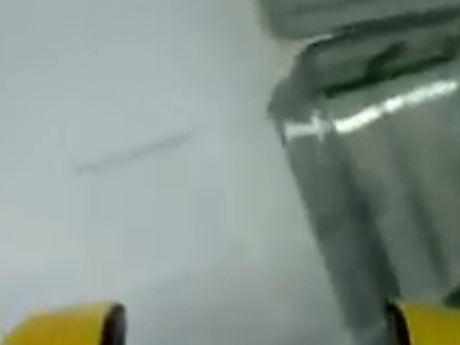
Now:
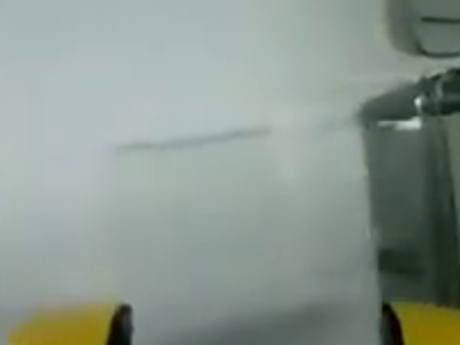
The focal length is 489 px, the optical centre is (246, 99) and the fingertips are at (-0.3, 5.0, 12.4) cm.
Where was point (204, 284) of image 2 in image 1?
[172, 276]
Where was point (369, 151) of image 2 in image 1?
[289, 133]
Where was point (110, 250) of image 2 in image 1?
[87, 265]
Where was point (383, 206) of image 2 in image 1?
[311, 177]
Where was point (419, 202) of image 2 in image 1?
[344, 169]
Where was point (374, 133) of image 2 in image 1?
[286, 115]
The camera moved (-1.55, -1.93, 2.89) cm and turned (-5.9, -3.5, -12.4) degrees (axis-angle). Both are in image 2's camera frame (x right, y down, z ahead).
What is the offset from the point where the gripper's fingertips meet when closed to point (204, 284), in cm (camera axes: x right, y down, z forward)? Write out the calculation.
Match in image 1: (172, 276)
Lens distortion: significant, but it mostly cancels in the depth
Without the rotation = (172, 276) rotated by (5.9, 3.5, 12.4) degrees = (174, 204)
Parallax in y = 204 - 284 = -80 px
Pixels from centre = 204 - 99 = 105 px
Depth = (focal length * move down - pixels from centre * move ahead) / parallax = (489 * (-1.93) - 105 * 2.89) / (-80) = (-943.77 - 303.45) / (-80) = -1247.22 / (-80) = 15.6 cm
Right of the camera ~ -1.4 cm
Down from the camera ~ 6.2 cm
Offset = (right, down, depth) - fingertips = (-1.4, 6.2, 15.6) - (-0.3, 5.0, 12.4) = (-1.1, 1.2, 3.2) cm
Between the fingers? no
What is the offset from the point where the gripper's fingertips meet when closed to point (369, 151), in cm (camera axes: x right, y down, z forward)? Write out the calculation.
Match in image 1: (289, 133)
Lens distortion: small
Without the rotation = (289, 133) rotated by (5.9, 3.5, 12.4) degrees = (316, 95)
Parallax in y = 95 - 151 = -56 px
Pixels from centre = 95 - 99 = -4 px
Depth = (focal length * move down - pixels from centre * move ahead) / parallax = (489 * (-1.93) - (-4) * 2.89) / (-56) = (-943.77 - (-11.56)) / (-56) = -932.21 / (-56) = 16.6 cm
Right of the camera = (x - centre x) * depth / focal length = (369 - 246) * 16.6 / 489 = 4.2 cm
Down from the camera = (y - centre y) * depth / focal length = (151 - 99) * 16.6 / 489 = 1.8 cm
Offset = (right, down, depth) - fingertips = (4.2, 1.8, 16.6) - (-0.3, 5.0, 12.4) = (4.5, -3.2, 4.2) cm
Between the fingers? no
